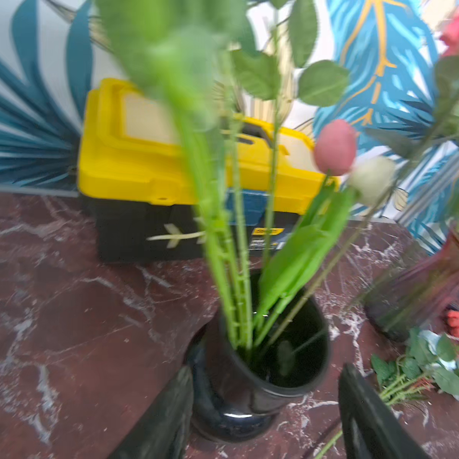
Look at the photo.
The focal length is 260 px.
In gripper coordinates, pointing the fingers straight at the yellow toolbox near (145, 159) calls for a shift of 12.3 cm left and 2.9 cm up.
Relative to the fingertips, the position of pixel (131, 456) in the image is lower.
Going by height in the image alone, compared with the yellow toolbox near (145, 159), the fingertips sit lower.
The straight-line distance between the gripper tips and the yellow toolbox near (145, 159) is 23.6 cm.
